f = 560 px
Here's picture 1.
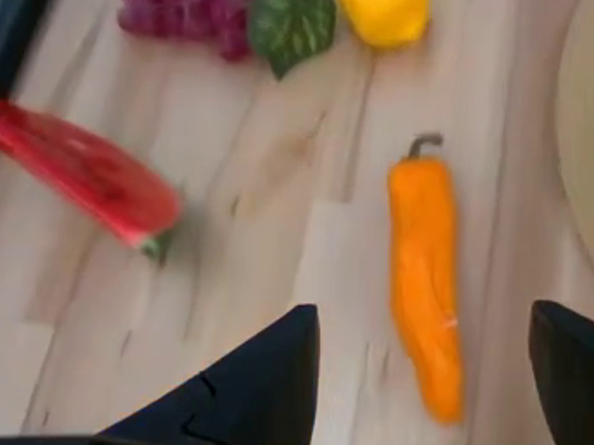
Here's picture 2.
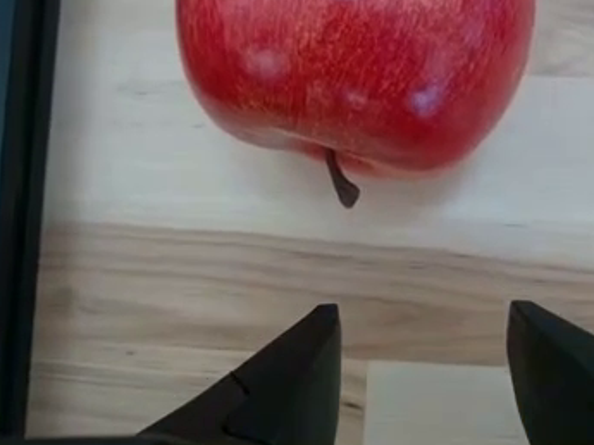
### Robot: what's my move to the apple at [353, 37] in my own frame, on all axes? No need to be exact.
0.01 m to the left, 0.05 m up and 0.01 m forward to get there.

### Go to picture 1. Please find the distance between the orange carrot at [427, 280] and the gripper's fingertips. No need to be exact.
Approximately 0.15 m.

